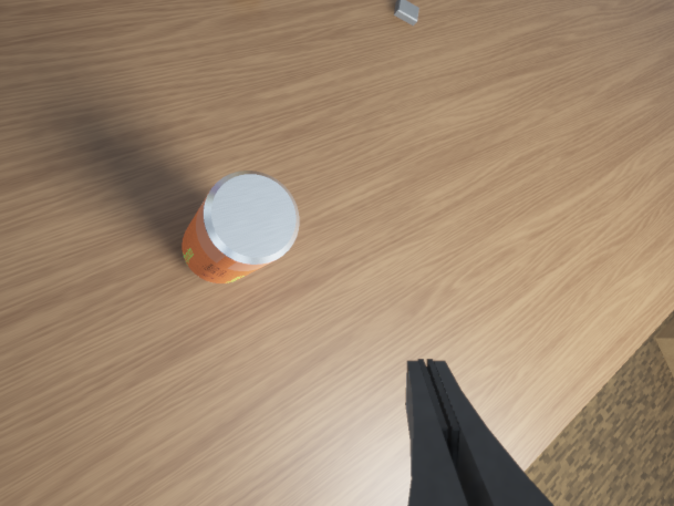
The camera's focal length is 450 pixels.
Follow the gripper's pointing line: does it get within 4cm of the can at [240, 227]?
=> Nope
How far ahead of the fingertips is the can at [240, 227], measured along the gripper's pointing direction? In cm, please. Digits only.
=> 17.2
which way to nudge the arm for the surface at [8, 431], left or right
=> left
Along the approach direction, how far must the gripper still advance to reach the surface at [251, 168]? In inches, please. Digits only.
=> 12.8
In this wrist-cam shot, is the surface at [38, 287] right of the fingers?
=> Nope
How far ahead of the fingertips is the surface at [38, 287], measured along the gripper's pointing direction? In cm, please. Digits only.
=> 20.9
